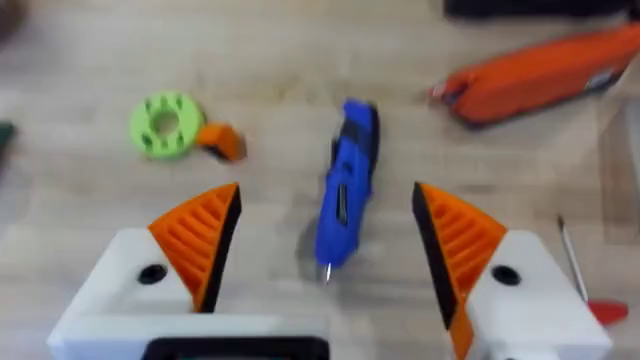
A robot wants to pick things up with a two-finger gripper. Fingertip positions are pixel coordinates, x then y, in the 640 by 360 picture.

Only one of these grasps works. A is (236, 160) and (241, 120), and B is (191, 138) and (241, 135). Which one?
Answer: B

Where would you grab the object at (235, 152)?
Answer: [[214, 159], [215, 117]]

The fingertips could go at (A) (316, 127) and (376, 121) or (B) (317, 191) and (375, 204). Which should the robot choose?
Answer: B

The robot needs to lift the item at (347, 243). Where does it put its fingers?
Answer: [[317, 178], [380, 189]]

